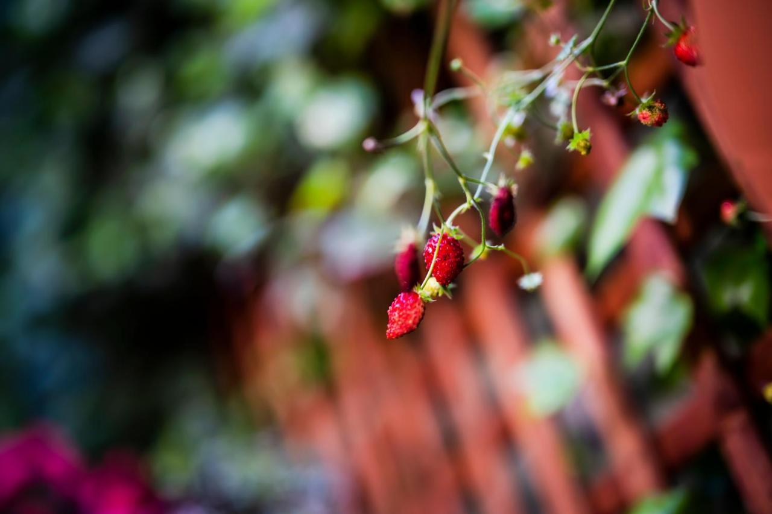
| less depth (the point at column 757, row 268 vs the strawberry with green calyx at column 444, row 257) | the strawberry with green calyx at column 444, row 257 |
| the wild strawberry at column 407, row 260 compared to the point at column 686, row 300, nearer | the wild strawberry at column 407, row 260 |
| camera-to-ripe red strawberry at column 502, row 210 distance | 22.0 centimetres |
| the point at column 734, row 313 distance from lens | 30.3 centimetres |
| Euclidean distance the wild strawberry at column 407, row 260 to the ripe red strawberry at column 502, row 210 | 2.9 centimetres |
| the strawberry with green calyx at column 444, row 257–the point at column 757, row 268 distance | 14.0 centimetres |
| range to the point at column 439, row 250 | 20.8 centimetres |
